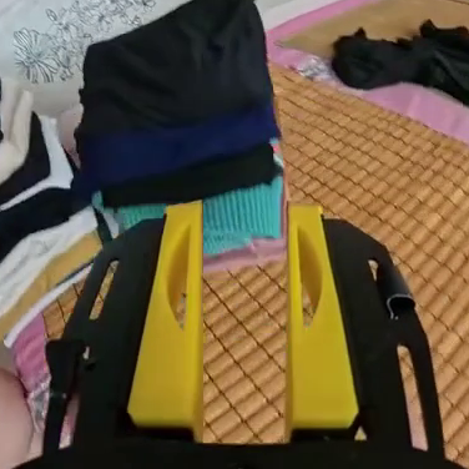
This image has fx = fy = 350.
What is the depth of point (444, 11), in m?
0.994
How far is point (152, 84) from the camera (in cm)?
43.7
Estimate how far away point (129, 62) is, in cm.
45.4
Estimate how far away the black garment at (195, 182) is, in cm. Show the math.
Physical span ≈ 23.1 cm
Edge pixels: (108, 207), (275, 160)
Span in the image = √((275 − 108)² + (207 − 160)²) = 173 px
Distance from the camera = focal length × physical span ÷ span in the image = 350 × 23.1 ÷ 173 = 46.7 cm
